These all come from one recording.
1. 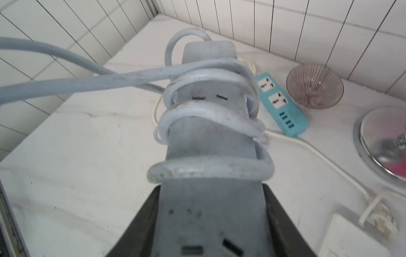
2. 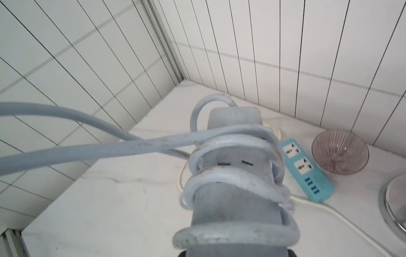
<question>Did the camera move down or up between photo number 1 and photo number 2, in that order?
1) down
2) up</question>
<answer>2)</answer>
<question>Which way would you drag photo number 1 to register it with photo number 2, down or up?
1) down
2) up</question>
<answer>1)</answer>
